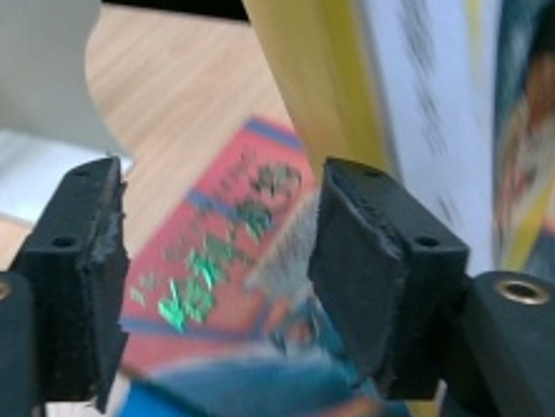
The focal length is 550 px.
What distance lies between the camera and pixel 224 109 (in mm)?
449

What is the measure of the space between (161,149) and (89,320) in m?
0.342

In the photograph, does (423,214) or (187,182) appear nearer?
(423,214)

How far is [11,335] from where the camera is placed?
0.198ft

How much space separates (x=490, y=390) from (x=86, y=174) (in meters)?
0.076

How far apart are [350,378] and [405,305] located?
5.84 inches

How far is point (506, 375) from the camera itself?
0.068 m

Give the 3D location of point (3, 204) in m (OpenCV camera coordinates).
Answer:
(-0.192, -0.003, 0.358)

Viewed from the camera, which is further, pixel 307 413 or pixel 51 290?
pixel 307 413

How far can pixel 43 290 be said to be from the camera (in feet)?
0.249

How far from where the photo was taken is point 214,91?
0.468 metres

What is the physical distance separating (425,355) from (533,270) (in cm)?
20.0

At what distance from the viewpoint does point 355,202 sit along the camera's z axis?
0.101 m

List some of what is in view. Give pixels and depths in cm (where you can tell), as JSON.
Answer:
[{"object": "yellow book", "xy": [395, 66]}, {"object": "red book", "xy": [207, 227], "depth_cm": 27.2}]

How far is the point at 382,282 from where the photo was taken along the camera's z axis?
3.48 inches

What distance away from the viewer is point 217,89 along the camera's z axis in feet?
1.544

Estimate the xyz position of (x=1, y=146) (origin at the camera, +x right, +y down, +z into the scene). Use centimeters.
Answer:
(-22.0, -5.0, 40.6)

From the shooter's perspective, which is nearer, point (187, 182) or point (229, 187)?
point (229, 187)
